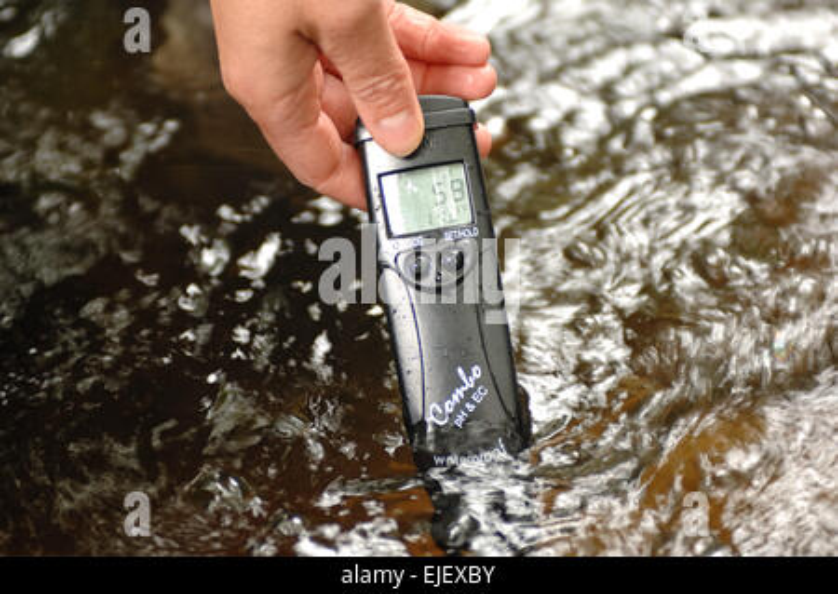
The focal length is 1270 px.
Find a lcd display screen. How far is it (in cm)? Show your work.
Location: (427, 198)
Edges: (384, 205), (468, 192)
Span in pixels = √((468 - 384)² + (205 - 192)²) = 85 px
Real span ≈ 2.8 cm
Depth = focal length · real span / span in pixels = 1270 · 2.8 / 85 = 41.8 cm
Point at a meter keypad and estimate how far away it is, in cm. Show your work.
Location: (436, 263)
Edges: (399, 270), (475, 256)
Span in pixels = √((475 - 399)² + (270 - 256)²) = 77 px
Real span ≈ 2.6 cm
Depth = focal length · real span / span in pixels = 1270 · 2.6 / 77 = 42.9 cm
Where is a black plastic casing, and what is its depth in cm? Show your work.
Location: (442, 308)
Edges: (419, 99), (468, 457)
Span in pixels = √((468 - 419)² + (457 - 99)²) = 361 px
Real span ≈ 11.8 cm
Depth = focal length · real span / span in pixels = 1270 · 11.8 / 361 = 41.5 cm
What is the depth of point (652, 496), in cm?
39.1
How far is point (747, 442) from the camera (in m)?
0.40
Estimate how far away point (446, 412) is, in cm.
41.1
